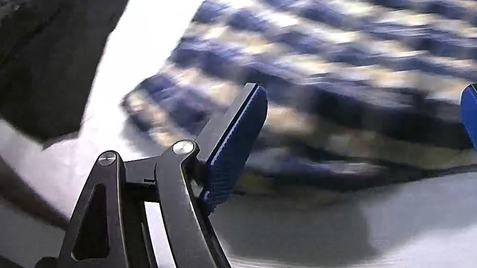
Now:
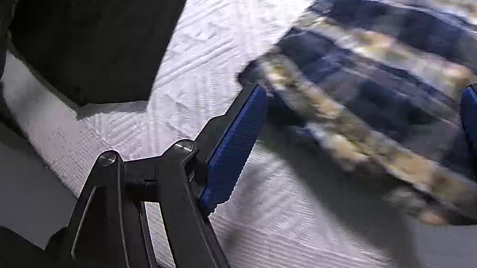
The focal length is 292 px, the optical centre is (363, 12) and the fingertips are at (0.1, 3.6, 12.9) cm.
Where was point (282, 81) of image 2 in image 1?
[141, 104]
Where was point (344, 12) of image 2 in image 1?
[181, 58]
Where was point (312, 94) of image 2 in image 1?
[154, 110]
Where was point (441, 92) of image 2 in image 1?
[212, 101]
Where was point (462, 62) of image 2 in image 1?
[226, 80]
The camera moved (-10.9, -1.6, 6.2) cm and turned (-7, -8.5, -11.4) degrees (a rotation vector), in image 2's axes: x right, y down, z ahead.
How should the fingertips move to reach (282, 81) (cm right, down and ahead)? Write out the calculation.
Match in image 1: (141, 104)
Lens distortion: too large to triangulate
Depth: about 12.6 cm
Right of the camera: about -3.6 cm
Down from the camera: about 3.1 cm
Offset = (right, down, depth) - fingertips = (-3.6, 3.1, 12.6) - (0.1, 3.6, 12.9) = (-3.7, -0.5, -0.3) cm
Would the fingertips close on that exact spot? maybe
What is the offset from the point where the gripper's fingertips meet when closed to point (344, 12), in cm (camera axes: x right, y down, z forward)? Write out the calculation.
Match in image 1: (181, 58)
Lens distortion: too large to triangulate
Depth: about 16.4 cm
Right of the camera = (x - centre x) * depth / focal length = (344 - 363) * 16.4 / 292 = -1.1 cm
Down from the camera = (y - centre y) * depth / focal length = (12 - 12) * 16.4 / 292 = 0.0 cm
Offset = (right, down, depth) - fingertips = (-1.1, 0.0, 16.4) - (0.1, 3.6, 12.9) = (-1.2, -3.6, 3.5) cm
Would the fingertips close on that exact spot? no
